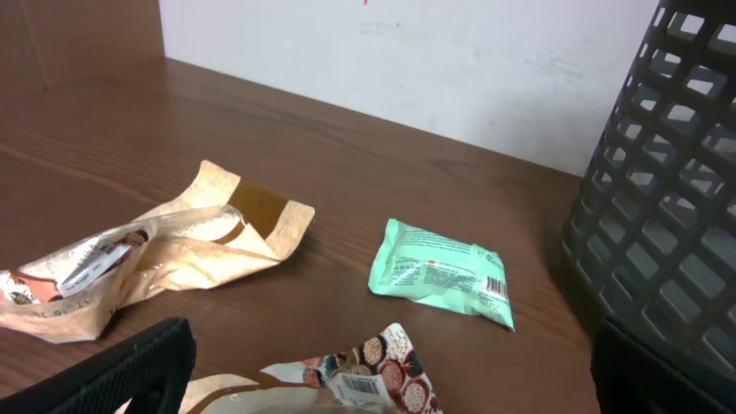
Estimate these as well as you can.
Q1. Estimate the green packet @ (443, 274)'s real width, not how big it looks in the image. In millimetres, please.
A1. 57 millimetres.

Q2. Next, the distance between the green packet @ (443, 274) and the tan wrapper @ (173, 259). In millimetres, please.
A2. 206 millimetres.

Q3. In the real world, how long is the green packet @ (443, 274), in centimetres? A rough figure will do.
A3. 11 centimetres.

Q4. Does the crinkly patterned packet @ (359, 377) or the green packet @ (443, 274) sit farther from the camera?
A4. The green packet.

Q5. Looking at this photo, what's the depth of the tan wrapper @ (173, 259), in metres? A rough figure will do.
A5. 0.27 metres.

